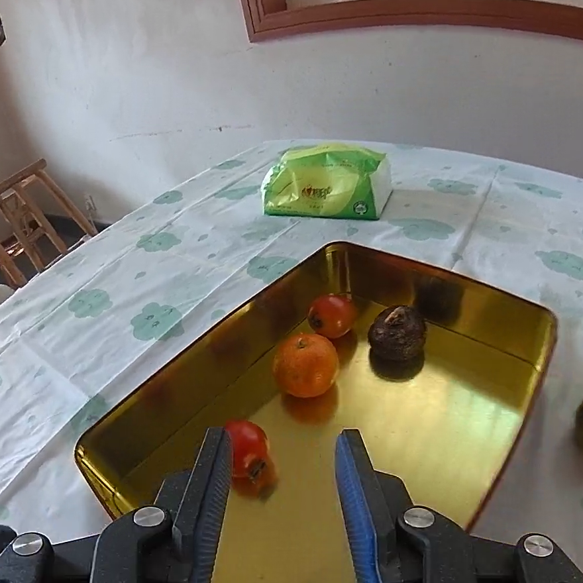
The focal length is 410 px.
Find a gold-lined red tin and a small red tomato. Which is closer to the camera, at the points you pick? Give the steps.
Gold-lined red tin: pixel (540, 342), depth: about 21.8 cm
Small red tomato: pixel (332, 314), depth: about 27.6 cm
Compare the depths: 21.8 < 27.6
Answer: gold-lined red tin
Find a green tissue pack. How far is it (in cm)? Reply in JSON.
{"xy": [326, 190], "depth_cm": 42.0}
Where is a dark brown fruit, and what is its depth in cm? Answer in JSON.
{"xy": [396, 334], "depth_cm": 25.4}
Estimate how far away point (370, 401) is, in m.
0.245
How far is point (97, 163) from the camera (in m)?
1.667
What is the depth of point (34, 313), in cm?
40.7
